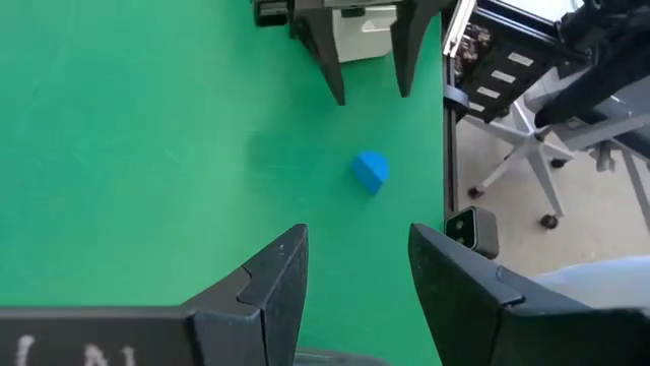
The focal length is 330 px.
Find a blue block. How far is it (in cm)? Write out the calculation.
Pixel: (371, 164)
Edges: (357, 155), (384, 181)
Apparent span = √((384 − 357)² + (181 − 155)²) = 37 px
Physical span ≈ 3.7 cm
Distance = focal length × physical span / apparent span = 330 × 3.7 / 37 = 33.0 cm
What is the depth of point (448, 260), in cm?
7.8
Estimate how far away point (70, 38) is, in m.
0.34
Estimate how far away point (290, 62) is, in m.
0.40
